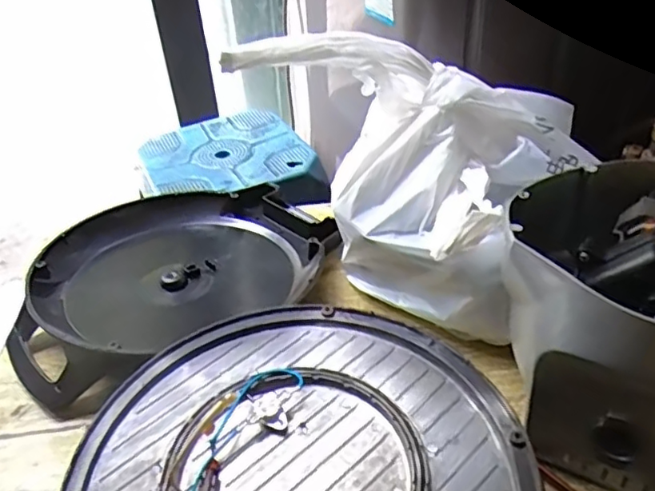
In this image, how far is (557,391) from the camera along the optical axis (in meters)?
0.423

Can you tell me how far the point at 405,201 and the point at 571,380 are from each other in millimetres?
218

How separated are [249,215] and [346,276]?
20.5 centimetres

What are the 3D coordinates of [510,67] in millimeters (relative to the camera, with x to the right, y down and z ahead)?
(224, -219, 754)

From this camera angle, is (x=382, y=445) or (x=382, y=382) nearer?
(x=382, y=445)

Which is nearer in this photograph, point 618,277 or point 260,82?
point 618,277

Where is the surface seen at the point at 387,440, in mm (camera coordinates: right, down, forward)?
(41, 135, 418)

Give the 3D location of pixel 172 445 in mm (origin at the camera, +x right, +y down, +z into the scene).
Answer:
(-111, 144, 422)

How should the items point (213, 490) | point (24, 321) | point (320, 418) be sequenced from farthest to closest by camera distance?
1. point (24, 321)
2. point (320, 418)
3. point (213, 490)

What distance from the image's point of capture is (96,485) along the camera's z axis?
398 mm

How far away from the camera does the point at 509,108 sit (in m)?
0.585

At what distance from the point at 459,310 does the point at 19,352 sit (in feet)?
1.479

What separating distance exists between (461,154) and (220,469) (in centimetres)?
35.1

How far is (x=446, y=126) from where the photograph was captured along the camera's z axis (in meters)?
0.565

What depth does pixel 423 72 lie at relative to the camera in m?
0.584

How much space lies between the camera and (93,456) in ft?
1.351

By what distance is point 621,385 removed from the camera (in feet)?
1.317

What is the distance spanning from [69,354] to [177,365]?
0.423 ft

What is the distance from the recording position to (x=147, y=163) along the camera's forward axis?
3.125 feet

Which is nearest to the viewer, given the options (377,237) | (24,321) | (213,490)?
(213,490)

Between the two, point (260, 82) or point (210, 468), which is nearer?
point (210, 468)

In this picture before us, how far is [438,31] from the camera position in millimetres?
711
